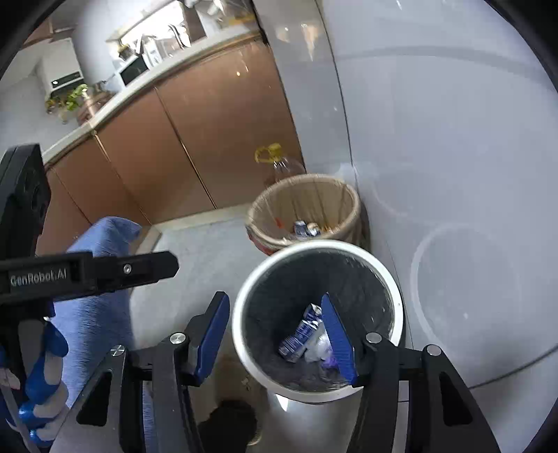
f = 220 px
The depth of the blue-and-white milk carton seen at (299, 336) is 404mm.
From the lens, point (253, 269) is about 794mm away.
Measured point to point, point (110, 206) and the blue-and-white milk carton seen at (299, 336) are 1013mm apart.
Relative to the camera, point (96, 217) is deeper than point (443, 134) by 621mm.
